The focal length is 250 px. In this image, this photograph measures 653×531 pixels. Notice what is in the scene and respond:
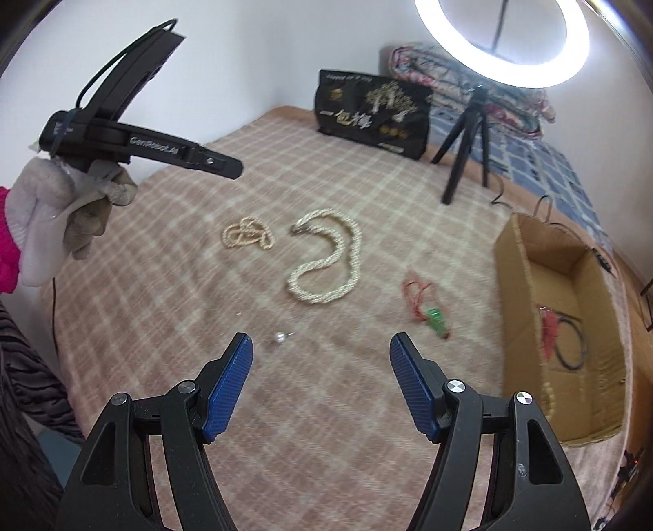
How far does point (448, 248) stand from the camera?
0.271 metres

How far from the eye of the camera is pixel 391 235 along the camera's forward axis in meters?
0.284

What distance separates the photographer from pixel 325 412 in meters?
0.169

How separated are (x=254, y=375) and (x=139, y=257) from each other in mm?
224

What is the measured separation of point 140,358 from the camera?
18.8 centimetres

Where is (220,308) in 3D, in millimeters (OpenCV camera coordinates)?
(-96, 36, 225)

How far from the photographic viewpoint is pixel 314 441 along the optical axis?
15.4 centimetres

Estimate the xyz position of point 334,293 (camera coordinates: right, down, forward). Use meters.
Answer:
(0.013, 0.021, 0.229)

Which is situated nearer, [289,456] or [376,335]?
[289,456]

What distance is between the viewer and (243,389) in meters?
0.180

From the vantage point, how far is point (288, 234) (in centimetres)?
28.5

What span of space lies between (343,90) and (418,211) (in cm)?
29.4

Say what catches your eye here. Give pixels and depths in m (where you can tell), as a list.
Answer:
- coiled strand (247, 235)
- open cardboard box (518, 286): 0.185 m
- single pearl stud (281, 337): 0.204 m

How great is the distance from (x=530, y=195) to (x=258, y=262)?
53.1 cm

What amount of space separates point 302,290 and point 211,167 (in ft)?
0.450

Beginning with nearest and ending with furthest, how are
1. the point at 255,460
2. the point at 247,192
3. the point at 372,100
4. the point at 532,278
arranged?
the point at 255,460
the point at 532,278
the point at 247,192
the point at 372,100

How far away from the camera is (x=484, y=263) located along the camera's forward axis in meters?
0.256

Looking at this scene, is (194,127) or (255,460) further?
(194,127)
